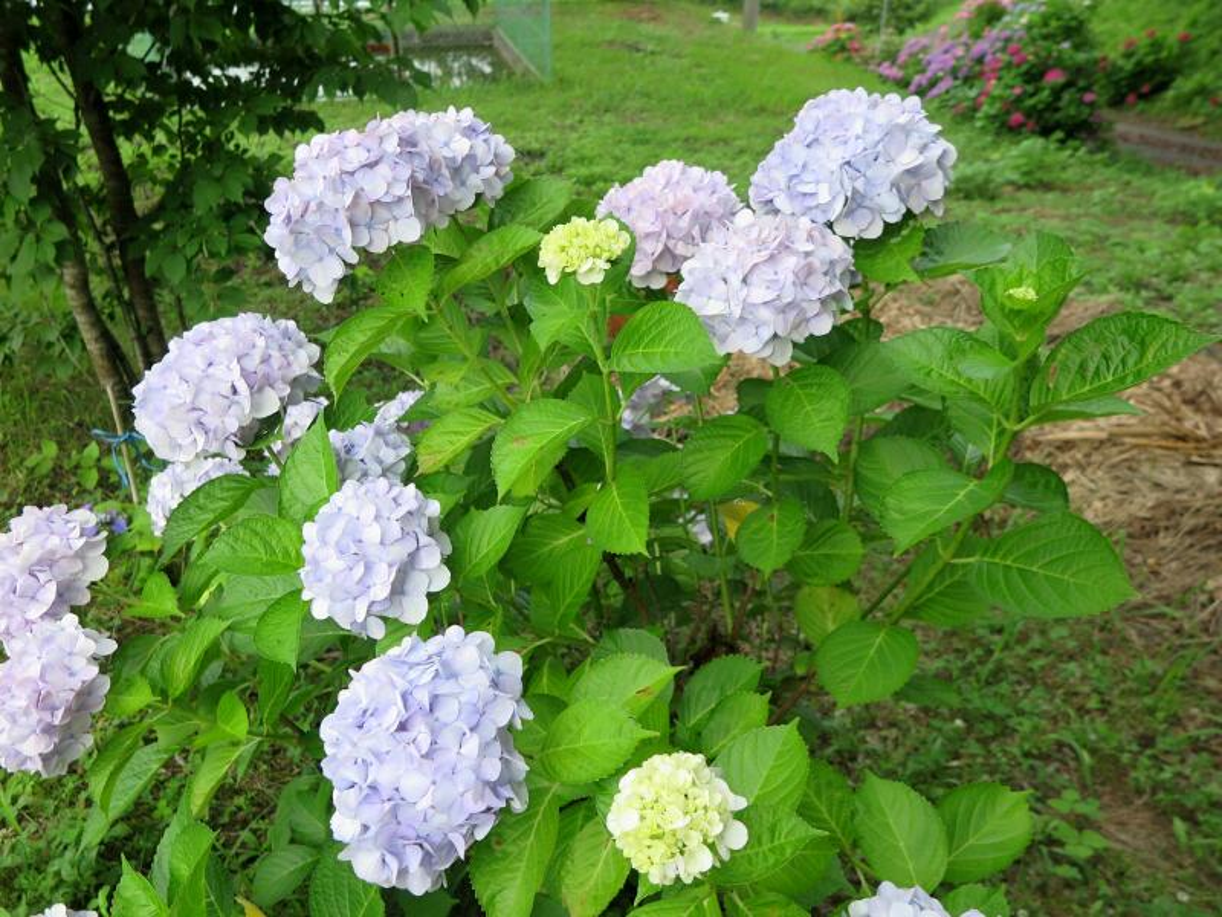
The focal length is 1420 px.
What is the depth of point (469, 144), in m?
1.207
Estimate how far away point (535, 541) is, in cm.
119.0
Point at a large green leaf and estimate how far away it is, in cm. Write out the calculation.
Location: (1111, 356)
Endpoints: (1031, 387), (1216, 338)
Apparent size = sqrt((1216 - 1031)^2 + (387 - 338)^2) = 191 px
True size ≈ 13.8 cm
Distance = focal length * true size / apparent size = 1420 * 13.8 / 191 = 102.6 cm
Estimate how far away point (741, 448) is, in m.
1.171
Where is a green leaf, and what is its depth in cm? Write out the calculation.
Location: (1050, 569)
Endpoints: (955, 561), (1128, 575)
Apparent size = sqrt((1128 - 955)^2 + (575 - 561)^2) = 174 px
True size ≈ 13.7 cm
Distance = focal length * true size / apparent size = 1420 * 13.7 / 174 = 111.8 cm
